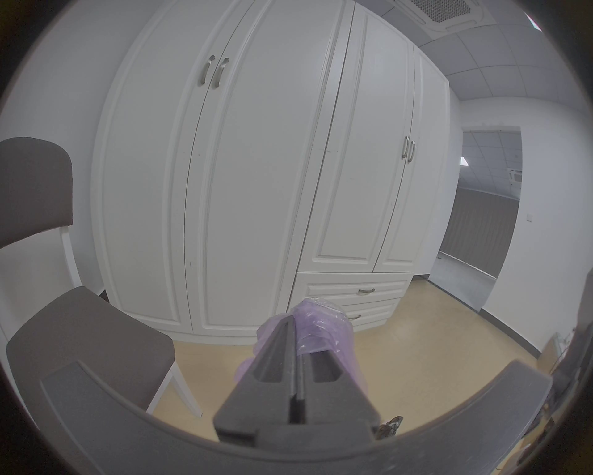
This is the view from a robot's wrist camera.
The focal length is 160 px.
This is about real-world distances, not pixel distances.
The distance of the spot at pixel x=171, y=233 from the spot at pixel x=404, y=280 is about one hundred seventeen centimetres.
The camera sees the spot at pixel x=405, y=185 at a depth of sixty-three centimetres.
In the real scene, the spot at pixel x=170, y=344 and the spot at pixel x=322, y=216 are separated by fifty-five centimetres, point to point.
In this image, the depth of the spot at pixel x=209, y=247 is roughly forty-eight centimetres.
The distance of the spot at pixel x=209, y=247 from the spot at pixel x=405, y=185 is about eighty-four centimetres.
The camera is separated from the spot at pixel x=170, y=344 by twenty-one centimetres.
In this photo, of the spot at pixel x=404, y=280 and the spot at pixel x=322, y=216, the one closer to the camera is the spot at pixel x=322, y=216.
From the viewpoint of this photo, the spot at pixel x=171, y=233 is forty-two centimetres away.
